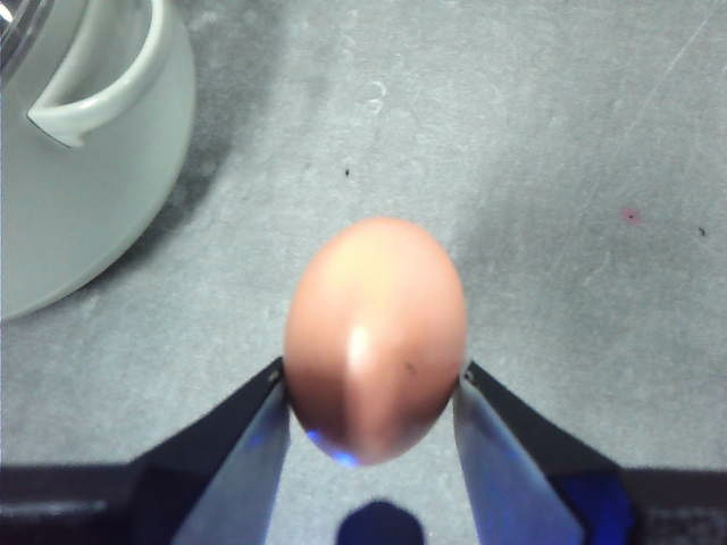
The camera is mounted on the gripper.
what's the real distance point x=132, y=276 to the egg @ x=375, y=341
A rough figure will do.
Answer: About 240 mm apart.
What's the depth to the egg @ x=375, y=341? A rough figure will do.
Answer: It's about 101 mm away.
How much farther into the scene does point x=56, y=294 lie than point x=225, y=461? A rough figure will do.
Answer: The gap is 178 mm.
